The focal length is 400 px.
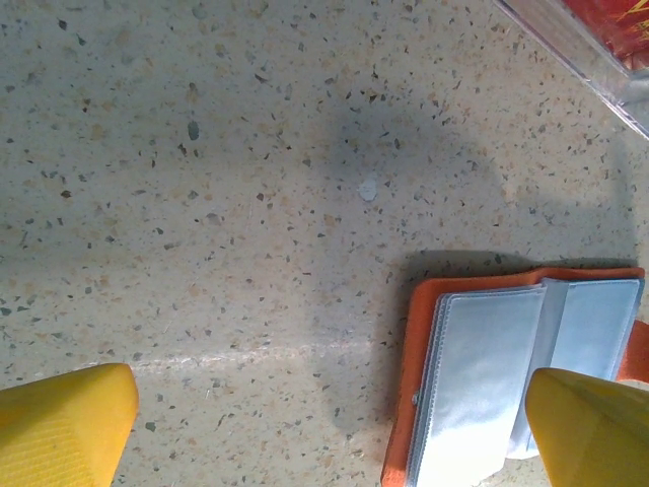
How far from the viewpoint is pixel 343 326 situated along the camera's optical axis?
0.158 m

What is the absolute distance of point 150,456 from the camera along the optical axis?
0.473 feet

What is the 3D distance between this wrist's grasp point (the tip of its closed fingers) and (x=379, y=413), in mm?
96

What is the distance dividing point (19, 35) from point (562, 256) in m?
0.221

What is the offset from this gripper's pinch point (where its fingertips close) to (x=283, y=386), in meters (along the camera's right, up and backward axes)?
(-0.017, -0.022, -0.062)

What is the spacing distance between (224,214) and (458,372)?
11.4 centimetres

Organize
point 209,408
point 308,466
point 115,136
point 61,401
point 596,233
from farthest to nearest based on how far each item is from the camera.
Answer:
point 596,233
point 308,466
point 209,408
point 115,136
point 61,401

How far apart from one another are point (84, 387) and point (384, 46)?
0.430 ft

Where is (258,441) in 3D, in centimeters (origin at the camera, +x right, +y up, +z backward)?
(-2.7, -8.0, -15.8)

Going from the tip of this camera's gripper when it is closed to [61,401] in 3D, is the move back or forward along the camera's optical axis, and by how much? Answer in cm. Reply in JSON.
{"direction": "back", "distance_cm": 2.2}

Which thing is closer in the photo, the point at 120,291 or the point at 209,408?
the point at 120,291

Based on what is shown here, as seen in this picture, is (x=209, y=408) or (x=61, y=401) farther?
(x=209, y=408)

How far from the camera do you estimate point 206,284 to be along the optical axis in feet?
0.444

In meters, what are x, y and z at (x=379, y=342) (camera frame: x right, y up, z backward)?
(0.023, -0.042, -0.165)

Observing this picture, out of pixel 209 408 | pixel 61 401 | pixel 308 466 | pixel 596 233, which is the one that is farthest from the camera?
pixel 596 233

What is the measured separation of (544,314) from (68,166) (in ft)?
0.627

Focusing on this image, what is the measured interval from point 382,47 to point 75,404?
0.436 ft

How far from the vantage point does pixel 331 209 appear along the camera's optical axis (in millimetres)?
143

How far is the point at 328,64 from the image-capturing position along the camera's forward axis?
0.130 meters

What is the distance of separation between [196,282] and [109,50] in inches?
2.90

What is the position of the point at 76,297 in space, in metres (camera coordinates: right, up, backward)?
(-0.078, -0.017, -0.123)

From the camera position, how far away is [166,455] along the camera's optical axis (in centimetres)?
14.7

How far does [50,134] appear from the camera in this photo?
11.0 cm

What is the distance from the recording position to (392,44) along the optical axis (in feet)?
0.444

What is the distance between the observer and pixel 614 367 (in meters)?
0.209

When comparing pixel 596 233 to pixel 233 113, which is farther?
pixel 596 233

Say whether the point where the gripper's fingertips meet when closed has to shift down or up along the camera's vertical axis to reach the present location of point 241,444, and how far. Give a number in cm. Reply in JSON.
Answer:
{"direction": "down", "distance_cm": 4.6}
